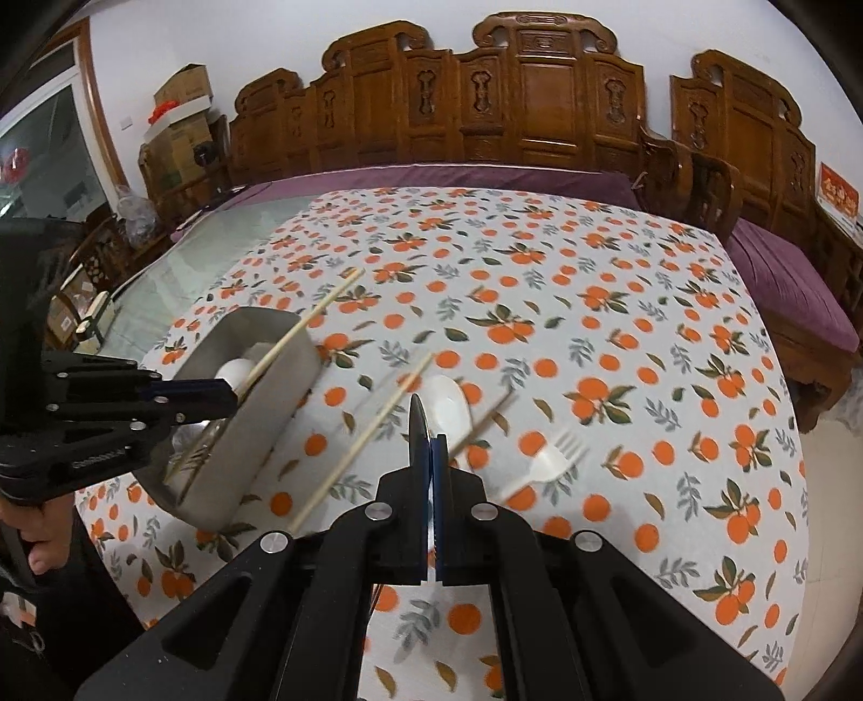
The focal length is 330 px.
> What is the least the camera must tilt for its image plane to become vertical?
Approx. 46 deg
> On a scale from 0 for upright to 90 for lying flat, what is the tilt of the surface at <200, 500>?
Approx. 2 deg
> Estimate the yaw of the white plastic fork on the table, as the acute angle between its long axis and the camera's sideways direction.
Approx. 36 deg
